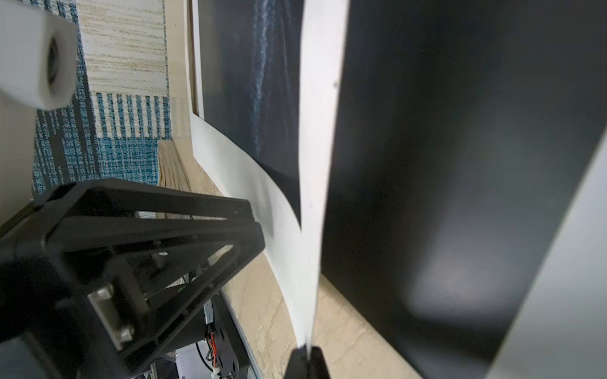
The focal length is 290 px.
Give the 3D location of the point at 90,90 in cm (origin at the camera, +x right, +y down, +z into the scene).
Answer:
(-33.1, -14.3, 45.8)

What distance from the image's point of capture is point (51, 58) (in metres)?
0.11

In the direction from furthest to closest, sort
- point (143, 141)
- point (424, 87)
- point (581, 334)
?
1. point (143, 141)
2. point (424, 87)
3. point (581, 334)

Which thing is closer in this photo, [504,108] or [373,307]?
[504,108]

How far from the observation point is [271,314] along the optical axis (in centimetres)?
19.2

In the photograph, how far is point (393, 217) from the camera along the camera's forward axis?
9.0 cm

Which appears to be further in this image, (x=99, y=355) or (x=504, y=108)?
(x=99, y=355)

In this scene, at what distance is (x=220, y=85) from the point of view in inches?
8.33

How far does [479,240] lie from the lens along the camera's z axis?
0.223 feet

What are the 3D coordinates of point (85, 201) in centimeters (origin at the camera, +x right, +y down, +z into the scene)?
(-10.2, 0.5, 13.7)

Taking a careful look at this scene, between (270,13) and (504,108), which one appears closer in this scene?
(504,108)

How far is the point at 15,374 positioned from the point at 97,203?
73 mm

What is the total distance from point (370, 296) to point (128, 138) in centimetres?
53.9

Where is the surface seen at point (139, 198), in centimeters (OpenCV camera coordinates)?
(-8.4, 0.5, 14.8)

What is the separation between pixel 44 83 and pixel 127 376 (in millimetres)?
108

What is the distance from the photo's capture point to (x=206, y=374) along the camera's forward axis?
40.6cm

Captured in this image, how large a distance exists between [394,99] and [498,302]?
0.182 feet

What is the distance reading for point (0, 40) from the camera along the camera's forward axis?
0.305 ft

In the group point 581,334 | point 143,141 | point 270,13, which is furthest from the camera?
point 143,141

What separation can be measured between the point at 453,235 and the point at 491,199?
1.3cm

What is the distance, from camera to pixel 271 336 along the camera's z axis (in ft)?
0.65

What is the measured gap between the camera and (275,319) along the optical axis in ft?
0.62
